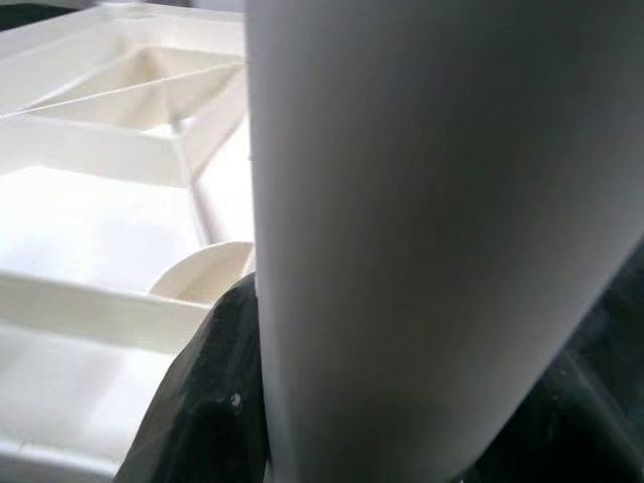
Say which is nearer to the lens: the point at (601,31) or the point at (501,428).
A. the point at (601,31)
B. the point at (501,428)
A
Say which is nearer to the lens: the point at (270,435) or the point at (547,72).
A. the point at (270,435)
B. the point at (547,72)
B
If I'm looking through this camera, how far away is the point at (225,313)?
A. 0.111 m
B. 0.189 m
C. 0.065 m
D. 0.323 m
C
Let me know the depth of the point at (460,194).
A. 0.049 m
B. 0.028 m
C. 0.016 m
A
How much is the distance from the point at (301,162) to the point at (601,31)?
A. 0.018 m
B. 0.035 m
B
